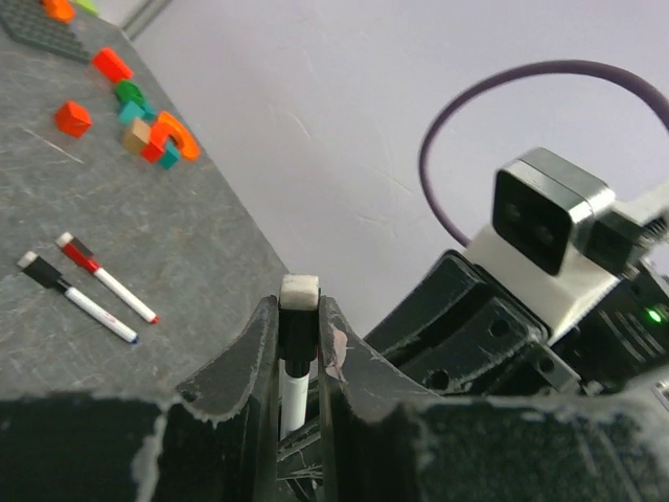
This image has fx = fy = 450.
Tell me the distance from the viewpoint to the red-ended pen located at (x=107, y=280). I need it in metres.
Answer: 0.392
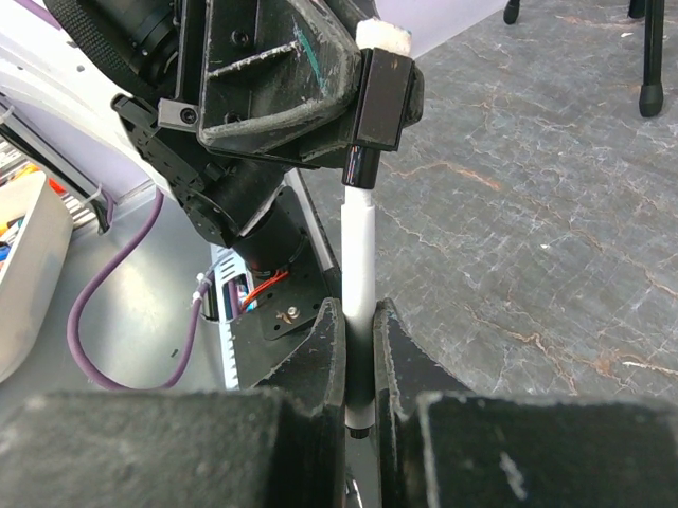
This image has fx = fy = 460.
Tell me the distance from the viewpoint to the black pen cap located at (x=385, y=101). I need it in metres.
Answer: 0.109
